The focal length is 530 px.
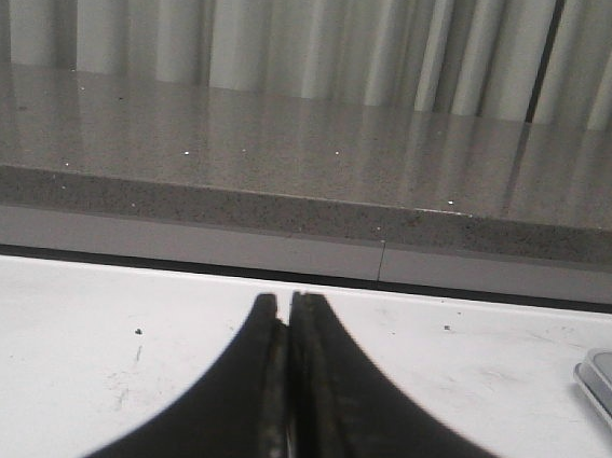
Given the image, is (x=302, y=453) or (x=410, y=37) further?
(x=410, y=37)

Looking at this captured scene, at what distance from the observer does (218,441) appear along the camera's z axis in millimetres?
65

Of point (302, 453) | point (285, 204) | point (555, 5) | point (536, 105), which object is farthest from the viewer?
point (536, 105)

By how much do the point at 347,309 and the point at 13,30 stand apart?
988 mm

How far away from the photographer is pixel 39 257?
0.549 m

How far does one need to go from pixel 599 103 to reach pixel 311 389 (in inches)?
49.23

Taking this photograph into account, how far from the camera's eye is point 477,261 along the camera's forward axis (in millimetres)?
558

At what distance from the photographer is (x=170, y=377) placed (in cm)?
40.1

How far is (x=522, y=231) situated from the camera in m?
0.538

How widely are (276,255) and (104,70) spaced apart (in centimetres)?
78.4

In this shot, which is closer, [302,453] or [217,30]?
[302,453]

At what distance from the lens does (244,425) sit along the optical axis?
0.069 meters

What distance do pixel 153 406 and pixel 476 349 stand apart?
0.284 m

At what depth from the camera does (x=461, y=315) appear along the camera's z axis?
1.777ft

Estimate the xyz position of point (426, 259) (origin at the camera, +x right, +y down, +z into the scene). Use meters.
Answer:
(0.126, 0.031, 0.558)

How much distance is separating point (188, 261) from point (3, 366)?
209 millimetres

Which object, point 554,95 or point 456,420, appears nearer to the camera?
point 456,420

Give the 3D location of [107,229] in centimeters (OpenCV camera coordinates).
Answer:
(-20.5, 0.0, 54.3)

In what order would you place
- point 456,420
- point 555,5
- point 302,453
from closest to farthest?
point 302,453 < point 456,420 < point 555,5

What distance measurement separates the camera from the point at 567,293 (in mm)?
575

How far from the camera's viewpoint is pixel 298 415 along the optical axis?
0.093 metres

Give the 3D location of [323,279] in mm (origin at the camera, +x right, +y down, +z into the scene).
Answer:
(18, 54, 570)

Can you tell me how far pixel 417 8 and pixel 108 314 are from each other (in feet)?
2.983
